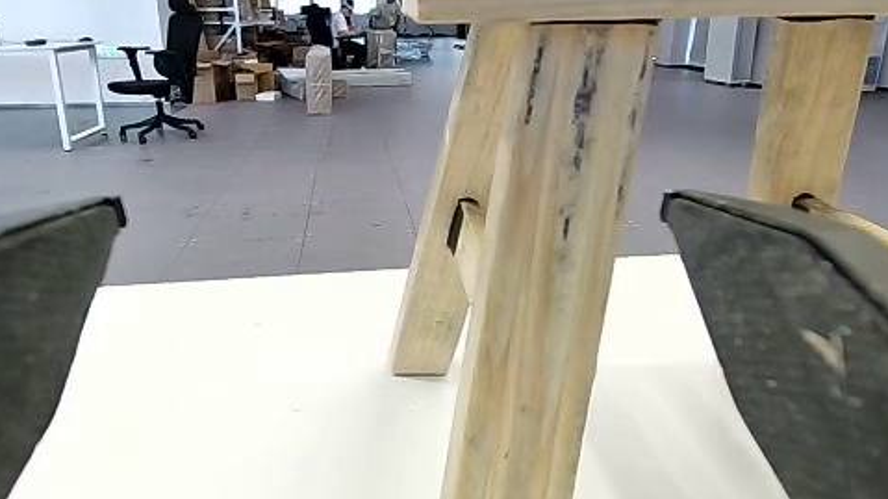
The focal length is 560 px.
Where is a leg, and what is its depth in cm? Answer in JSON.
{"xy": [573, 108], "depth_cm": 12.7}
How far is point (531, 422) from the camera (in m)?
0.146
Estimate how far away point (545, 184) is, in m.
0.131
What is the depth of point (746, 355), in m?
0.076
